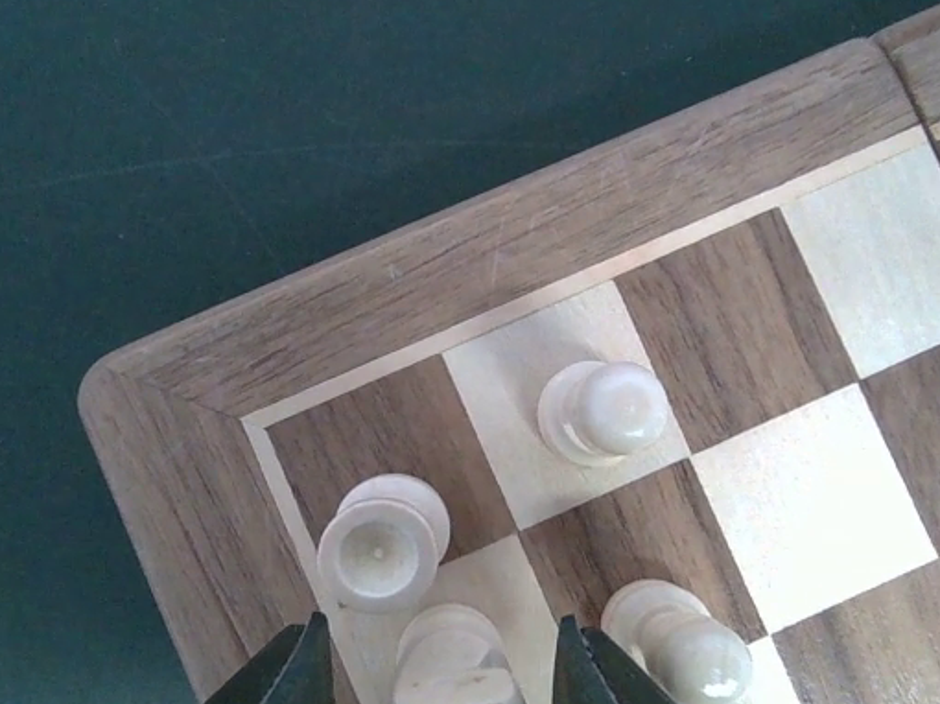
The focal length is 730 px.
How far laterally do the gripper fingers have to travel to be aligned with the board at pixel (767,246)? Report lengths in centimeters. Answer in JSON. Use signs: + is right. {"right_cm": 5.1}
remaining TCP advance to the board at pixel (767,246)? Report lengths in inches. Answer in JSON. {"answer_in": 1.7}
